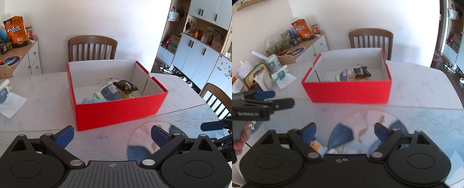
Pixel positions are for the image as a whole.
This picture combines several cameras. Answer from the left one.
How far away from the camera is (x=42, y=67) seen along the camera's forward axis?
1.046m

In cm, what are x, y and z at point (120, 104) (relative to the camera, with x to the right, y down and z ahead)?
(0.9, 2.4, 29.5)

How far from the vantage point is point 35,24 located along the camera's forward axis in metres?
0.758

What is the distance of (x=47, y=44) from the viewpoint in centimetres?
92.7

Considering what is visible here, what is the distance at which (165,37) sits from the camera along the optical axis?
270.2 cm

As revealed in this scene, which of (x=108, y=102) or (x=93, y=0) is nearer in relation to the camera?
(x=108, y=102)

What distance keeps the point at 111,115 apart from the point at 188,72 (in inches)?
97.45

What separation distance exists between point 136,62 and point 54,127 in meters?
0.390

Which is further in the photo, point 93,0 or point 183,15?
point 183,15

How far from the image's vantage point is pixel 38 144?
0.254 ft

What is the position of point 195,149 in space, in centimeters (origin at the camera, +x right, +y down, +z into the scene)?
(5.4, 3.7, 6.4)

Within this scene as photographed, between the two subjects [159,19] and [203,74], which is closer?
[159,19]

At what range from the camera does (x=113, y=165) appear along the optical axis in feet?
0.187

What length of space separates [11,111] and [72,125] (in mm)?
231

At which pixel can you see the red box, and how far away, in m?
(118, 110), 0.314 m

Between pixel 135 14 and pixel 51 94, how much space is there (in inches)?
41.75

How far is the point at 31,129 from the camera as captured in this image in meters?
0.283

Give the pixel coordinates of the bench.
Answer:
(36,93)

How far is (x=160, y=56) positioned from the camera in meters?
2.946
